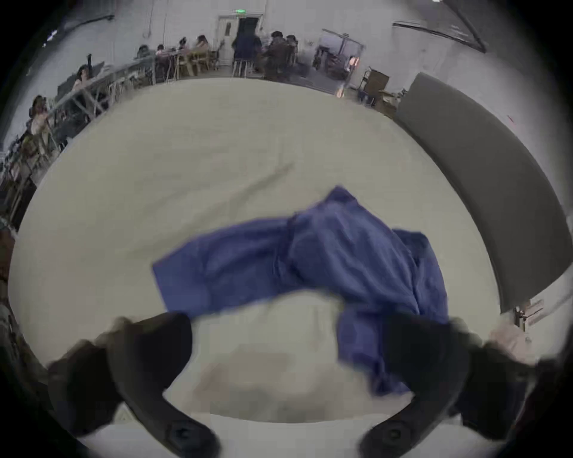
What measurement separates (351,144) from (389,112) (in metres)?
4.35

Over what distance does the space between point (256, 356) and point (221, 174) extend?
284 mm

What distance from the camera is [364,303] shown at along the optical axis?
0.654 feet

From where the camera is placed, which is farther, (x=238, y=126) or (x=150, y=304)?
(x=238, y=126)

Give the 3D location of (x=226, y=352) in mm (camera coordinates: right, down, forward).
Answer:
(-68, 140, 152)

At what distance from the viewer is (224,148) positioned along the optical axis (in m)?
0.32

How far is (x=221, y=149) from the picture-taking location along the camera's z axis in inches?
12.51

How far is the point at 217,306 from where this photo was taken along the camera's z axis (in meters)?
0.17

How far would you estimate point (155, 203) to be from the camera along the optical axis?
8.78 inches

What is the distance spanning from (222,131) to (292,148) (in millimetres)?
182

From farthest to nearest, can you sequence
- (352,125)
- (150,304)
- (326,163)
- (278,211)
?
(352,125) > (326,163) > (278,211) > (150,304)

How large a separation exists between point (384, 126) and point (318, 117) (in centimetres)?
52.2

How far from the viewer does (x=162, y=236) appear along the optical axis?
201 millimetres

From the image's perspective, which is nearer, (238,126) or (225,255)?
(225,255)

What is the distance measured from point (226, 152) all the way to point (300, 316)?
0.33m

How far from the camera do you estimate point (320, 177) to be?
331 millimetres

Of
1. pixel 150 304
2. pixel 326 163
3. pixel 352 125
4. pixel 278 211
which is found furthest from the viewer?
pixel 352 125

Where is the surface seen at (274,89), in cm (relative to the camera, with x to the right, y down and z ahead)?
(-6.5, -71.8, 67.6)

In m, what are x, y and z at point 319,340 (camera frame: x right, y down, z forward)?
(0.040, 0.134, 0.174)

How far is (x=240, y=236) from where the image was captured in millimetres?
213

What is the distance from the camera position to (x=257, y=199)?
0.878ft

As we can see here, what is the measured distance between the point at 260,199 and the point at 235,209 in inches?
1.75

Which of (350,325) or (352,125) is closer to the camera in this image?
(350,325)
